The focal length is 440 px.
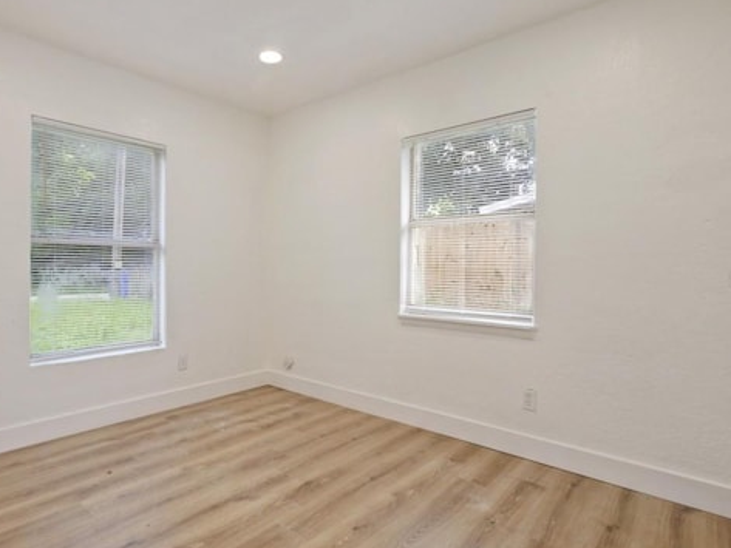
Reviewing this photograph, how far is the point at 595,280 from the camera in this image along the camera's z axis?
8.86ft

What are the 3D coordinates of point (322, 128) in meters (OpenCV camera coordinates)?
(-0.41, -1.31, 3.99)

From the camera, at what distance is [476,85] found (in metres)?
3.13

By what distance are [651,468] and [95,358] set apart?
3.59 meters

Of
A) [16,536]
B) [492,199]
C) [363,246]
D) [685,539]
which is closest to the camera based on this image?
[16,536]

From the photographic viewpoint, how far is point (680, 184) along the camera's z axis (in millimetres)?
2469

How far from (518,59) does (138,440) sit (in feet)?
11.7

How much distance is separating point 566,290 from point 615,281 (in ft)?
0.85

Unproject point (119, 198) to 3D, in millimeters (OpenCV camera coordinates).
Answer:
(-1935, -594, 3307)

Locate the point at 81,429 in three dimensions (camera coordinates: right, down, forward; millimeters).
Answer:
(-2047, 1121, 2979)

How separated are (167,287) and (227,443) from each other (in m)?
1.43

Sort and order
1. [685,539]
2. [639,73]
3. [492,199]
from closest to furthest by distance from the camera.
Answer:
[685,539], [639,73], [492,199]

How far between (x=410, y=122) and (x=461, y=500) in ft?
8.45

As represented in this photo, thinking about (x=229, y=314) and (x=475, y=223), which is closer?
(x=475, y=223)

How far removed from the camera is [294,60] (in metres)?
3.23

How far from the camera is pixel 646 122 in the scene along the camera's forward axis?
2558 millimetres

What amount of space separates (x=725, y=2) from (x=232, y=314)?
3.89m

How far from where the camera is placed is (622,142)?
8.62ft

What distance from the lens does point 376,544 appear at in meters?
1.93

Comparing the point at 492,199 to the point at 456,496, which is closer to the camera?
the point at 456,496

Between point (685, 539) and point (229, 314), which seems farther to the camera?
point (229, 314)

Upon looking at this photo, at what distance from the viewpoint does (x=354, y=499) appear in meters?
2.29

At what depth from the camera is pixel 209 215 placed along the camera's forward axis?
3888 millimetres
